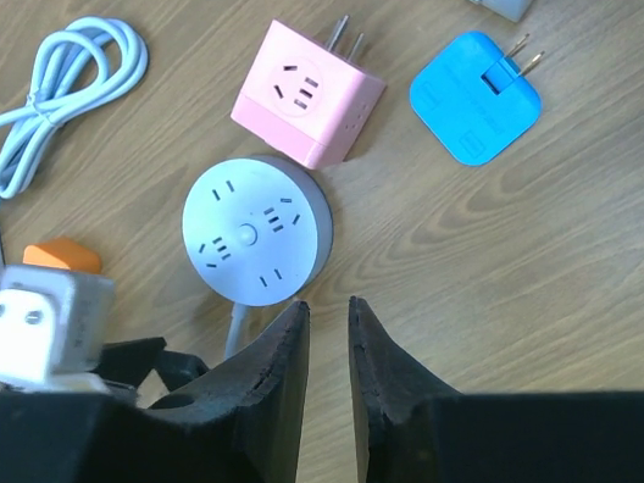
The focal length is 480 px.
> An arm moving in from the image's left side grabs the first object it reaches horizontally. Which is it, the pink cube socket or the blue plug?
The pink cube socket
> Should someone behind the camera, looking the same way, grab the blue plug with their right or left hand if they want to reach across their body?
Left
